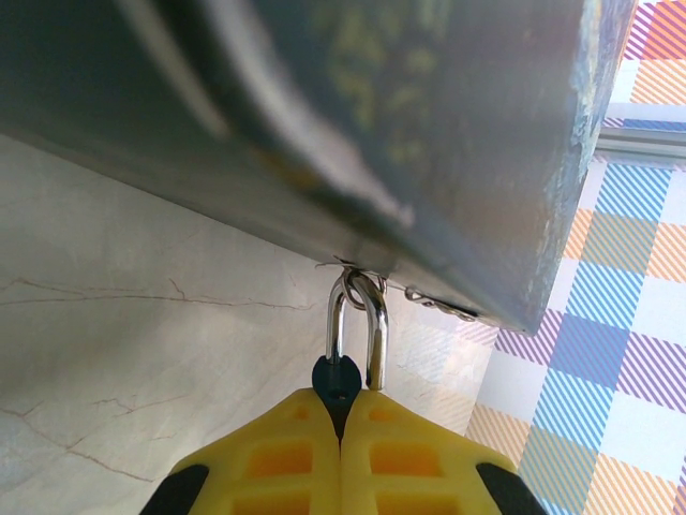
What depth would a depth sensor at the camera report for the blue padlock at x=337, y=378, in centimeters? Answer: 9.5 cm.
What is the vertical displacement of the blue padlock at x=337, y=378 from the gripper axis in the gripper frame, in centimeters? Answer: 0.7 cm up.
